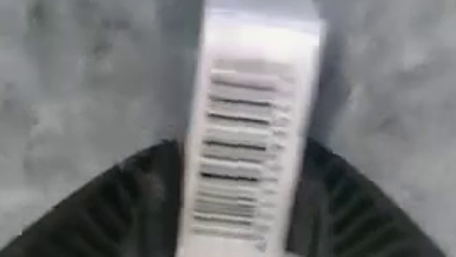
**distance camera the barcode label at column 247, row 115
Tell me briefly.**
Depth: 104 millimeters.

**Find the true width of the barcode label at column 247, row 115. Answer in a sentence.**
I'd estimate 11 millimeters.

